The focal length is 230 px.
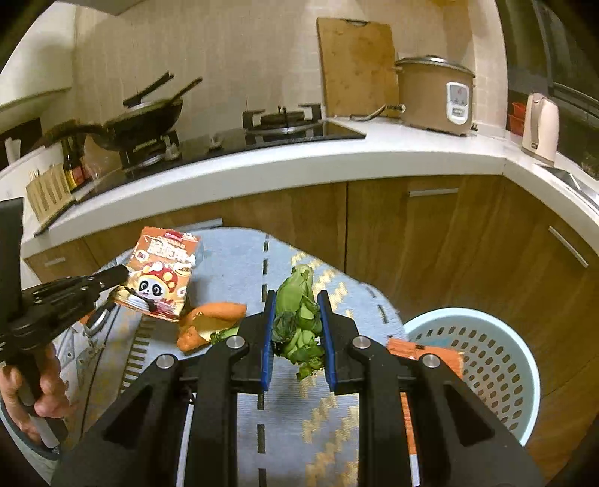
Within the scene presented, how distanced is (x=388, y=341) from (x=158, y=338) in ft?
0.83

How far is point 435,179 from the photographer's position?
405 mm

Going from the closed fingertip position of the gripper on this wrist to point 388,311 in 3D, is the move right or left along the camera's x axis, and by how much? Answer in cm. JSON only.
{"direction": "right", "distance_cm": 9.5}

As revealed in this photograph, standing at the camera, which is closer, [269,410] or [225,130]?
[269,410]

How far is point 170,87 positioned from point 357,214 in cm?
85.3

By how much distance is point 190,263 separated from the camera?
0.22 meters

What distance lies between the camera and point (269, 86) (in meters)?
0.72

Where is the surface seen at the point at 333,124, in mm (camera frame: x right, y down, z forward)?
(93, -320, 555)

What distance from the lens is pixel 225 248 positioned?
1.088 feet

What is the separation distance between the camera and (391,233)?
0.48 metres

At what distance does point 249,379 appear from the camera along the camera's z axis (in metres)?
0.06

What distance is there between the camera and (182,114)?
72.2 centimetres

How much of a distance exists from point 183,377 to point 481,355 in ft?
1.37

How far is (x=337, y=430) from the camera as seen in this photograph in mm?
135

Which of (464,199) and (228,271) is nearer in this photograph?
(228,271)

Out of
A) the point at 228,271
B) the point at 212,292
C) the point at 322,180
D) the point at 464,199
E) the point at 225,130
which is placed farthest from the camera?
the point at 225,130

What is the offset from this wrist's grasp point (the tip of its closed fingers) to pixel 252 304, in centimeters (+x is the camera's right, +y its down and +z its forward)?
(-5.3, 3.1, 12.0)

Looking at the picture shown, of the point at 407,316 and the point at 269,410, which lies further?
the point at 407,316

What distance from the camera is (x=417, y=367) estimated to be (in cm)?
6.3

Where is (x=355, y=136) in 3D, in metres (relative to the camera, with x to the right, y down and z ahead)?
(0.114, -0.213, 0.413)

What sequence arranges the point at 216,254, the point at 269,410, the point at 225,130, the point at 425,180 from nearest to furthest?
1. the point at 269,410
2. the point at 216,254
3. the point at 425,180
4. the point at 225,130

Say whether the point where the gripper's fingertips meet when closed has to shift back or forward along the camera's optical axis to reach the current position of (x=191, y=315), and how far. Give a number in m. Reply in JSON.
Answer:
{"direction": "forward", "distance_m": 0.080}

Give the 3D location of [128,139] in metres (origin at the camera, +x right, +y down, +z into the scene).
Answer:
(-0.446, -0.275, 0.435)

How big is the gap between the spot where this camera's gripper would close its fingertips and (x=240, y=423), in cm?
12.5

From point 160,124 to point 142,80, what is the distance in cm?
42.3

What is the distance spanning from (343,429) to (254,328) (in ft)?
0.43

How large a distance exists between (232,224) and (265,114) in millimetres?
380
